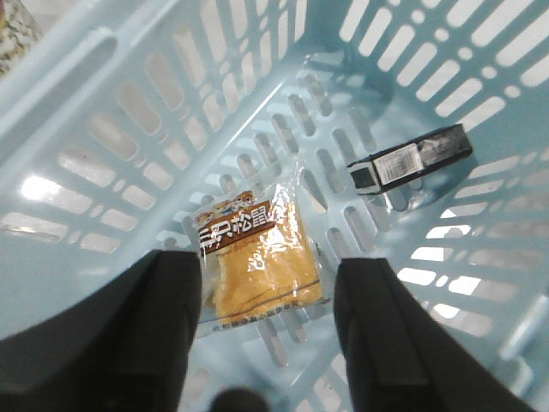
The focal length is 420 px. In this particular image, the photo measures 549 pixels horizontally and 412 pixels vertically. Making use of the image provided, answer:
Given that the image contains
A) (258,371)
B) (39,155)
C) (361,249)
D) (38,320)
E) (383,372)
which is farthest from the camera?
(361,249)

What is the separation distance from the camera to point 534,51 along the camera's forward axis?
0.765 feet

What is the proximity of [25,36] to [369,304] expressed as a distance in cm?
33.1

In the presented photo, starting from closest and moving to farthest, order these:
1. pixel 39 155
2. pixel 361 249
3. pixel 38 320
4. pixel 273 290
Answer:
pixel 39 155 < pixel 38 320 < pixel 273 290 < pixel 361 249

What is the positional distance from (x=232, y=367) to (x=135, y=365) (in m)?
0.25

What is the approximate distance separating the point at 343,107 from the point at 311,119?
0.03 metres

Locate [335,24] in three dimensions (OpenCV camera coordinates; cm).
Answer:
(4.6, -12.3, 31.9)

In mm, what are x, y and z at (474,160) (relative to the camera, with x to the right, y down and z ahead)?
(148, -20, 314)

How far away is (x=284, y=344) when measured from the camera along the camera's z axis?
0.31m

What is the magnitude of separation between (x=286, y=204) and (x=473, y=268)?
11.8cm

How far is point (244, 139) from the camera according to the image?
1.115ft

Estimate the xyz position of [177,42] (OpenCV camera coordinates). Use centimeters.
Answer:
(-4.6, -6.8, 20.0)

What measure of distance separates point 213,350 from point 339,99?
219 mm

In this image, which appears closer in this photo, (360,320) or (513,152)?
(360,320)

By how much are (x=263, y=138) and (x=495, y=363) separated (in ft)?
0.73

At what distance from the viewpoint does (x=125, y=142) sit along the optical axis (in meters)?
0.22

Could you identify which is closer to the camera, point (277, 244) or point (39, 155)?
point (39, 155)

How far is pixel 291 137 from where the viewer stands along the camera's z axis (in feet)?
1.12

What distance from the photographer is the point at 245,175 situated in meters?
0.34

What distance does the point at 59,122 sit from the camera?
0.17m

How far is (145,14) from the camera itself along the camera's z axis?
6.90 inches

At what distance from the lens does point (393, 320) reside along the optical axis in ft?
0.29

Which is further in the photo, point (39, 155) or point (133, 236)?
point (133, 236)
